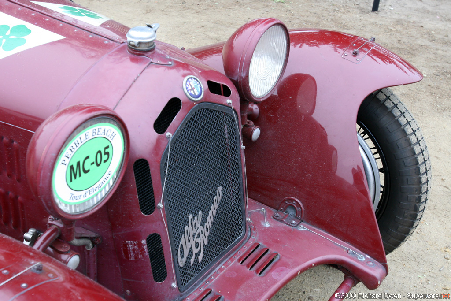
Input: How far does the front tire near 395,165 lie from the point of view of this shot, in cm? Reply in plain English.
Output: From where the picture was taken, the front tire near 395,165 is about 188.5 cm away.
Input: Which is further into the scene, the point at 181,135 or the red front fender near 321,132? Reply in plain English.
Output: When the point at 181,135 and the red front fender near 321,132 are compared by camera distance, the farther is the red front fender near 321,132.
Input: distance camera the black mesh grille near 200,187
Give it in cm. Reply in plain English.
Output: Along the camera's viewing axis, the black mesh grille near 200,187 is 156.9 cm out.
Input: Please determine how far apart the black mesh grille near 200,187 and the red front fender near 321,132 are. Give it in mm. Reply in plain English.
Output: The black mesh grille near 200,187 and the red front fender near 321,132 are 429 mm apart.
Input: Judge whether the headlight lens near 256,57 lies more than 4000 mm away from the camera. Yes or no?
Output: No
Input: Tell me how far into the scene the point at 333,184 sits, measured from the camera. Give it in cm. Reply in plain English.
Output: In this image, the depth of the point at 333,184 is roughly 179.3 cm.
